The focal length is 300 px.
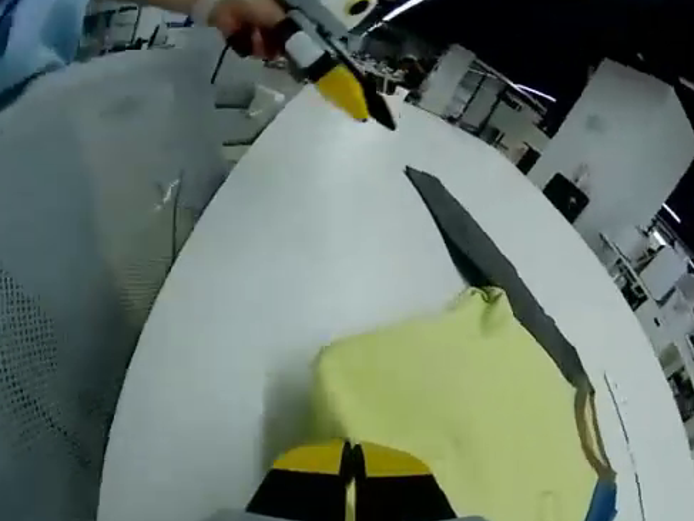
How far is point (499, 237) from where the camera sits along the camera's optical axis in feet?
1.566

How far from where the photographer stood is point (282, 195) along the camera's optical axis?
1.039 feet

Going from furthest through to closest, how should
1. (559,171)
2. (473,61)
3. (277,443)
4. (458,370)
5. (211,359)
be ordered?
(473,61) → (559,171) → (458,370) → (211,359) → (277,443)

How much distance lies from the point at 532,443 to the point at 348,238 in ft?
0.854

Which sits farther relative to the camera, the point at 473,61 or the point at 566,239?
the point at 473,61

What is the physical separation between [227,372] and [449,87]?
244.50 inches

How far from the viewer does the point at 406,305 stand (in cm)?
25.6

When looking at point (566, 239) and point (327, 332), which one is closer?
point (327, 332)

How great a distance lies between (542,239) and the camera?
23.77 inches

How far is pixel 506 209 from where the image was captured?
0.634 m

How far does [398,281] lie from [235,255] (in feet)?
0.483

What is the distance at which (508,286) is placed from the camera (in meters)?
0.356

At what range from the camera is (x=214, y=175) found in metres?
0.305

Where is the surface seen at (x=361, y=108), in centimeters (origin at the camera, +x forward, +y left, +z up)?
(20.4, -1.0, 11.4)

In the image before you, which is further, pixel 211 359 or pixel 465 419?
pixel 465 419

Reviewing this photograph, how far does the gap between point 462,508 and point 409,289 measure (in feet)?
0.633

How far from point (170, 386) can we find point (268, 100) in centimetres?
151.8

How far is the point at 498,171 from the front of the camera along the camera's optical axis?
98.4 cm

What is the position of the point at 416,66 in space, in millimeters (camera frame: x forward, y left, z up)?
(4505, -1223, 3562)

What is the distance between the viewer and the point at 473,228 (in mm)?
450

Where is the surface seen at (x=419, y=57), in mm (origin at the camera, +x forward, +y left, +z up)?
(4640, -1335, 3909)

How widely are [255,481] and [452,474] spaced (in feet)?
0.405

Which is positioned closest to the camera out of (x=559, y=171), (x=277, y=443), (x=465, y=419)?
(x=277, y=443)
